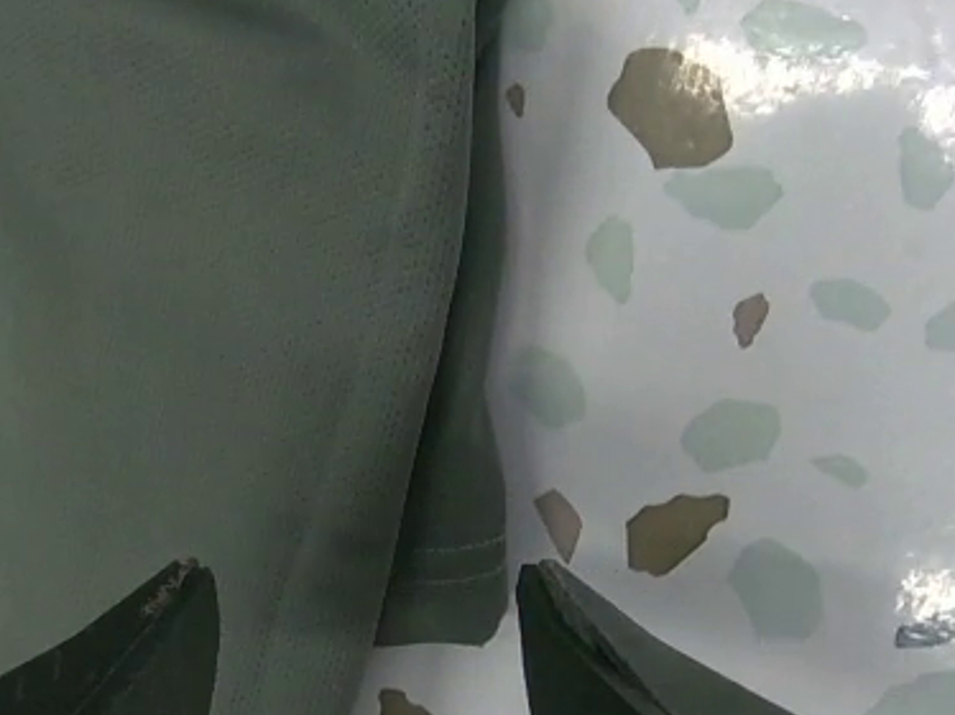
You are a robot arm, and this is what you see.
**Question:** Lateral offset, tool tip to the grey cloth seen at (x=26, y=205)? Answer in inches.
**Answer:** 2.5 left

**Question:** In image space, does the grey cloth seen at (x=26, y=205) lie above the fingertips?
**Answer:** yes

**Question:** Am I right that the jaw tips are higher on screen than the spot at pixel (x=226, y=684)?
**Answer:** yes

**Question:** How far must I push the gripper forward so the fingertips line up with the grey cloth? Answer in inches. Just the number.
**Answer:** 2.9

